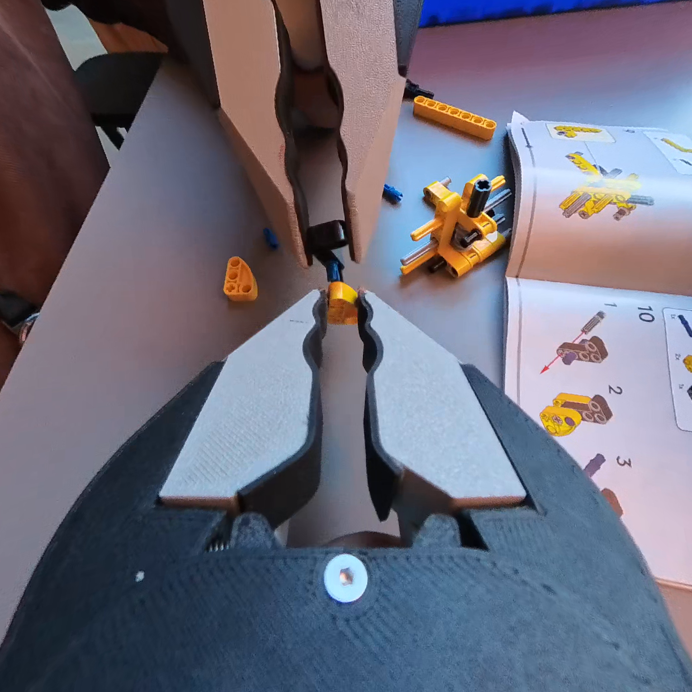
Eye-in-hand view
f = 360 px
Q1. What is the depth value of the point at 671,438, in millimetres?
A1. approximately 149 mm

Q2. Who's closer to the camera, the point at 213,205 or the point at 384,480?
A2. the point at 384,480

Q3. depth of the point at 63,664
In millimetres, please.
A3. approximately 44 mm

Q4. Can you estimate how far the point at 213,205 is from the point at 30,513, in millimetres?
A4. approximately 176 mm

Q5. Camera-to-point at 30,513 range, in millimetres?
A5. approximately 159 mm

